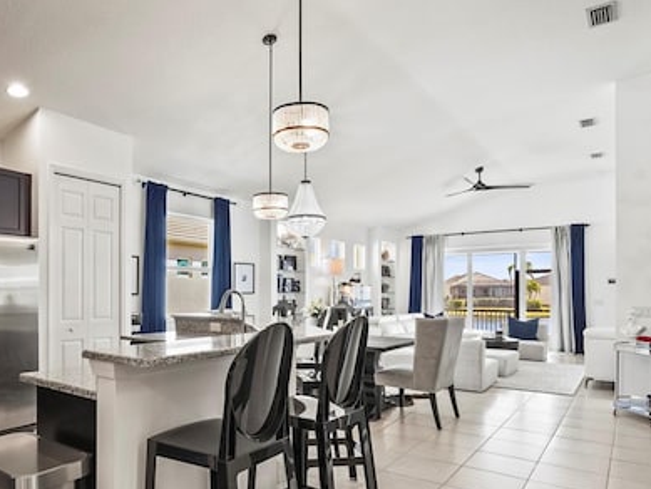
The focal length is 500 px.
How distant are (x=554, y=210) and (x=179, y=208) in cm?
755

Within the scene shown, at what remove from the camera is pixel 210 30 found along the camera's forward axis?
12.3 ft

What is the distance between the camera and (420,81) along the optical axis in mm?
5195

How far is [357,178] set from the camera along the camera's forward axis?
801cm

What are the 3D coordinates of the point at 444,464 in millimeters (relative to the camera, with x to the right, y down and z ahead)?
(808, 1529, 3508)

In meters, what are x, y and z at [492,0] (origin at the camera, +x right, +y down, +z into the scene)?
(1.14, -1.69, 3.90)

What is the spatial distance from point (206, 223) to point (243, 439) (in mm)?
5949

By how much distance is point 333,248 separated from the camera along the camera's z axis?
10.4 m

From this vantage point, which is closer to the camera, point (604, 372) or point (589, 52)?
point (589, 52)

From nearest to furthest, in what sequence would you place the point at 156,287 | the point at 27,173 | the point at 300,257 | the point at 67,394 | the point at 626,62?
1. the point at 67,394
2. the point at 27,173
3. the point at 626,62
4. the point at 156,287
5. the point at 300,257

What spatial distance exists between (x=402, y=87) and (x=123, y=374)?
4.43 m

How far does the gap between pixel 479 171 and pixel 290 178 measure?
3249 mm

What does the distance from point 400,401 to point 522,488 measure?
74.2 inches

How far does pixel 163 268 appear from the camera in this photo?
614cm

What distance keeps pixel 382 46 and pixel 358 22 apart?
1.48 feet

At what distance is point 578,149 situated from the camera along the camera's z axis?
810cm

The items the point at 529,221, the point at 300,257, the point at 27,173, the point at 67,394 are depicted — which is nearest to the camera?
the point at 67,394

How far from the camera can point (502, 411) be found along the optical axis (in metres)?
5.12

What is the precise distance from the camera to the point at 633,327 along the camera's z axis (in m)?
5.22

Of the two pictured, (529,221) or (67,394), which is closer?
(67,394)

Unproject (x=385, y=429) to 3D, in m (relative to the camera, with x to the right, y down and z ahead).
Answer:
(0.51, 1.61, 4.36)

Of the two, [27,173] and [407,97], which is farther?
[407,97]

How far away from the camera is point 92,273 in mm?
4577
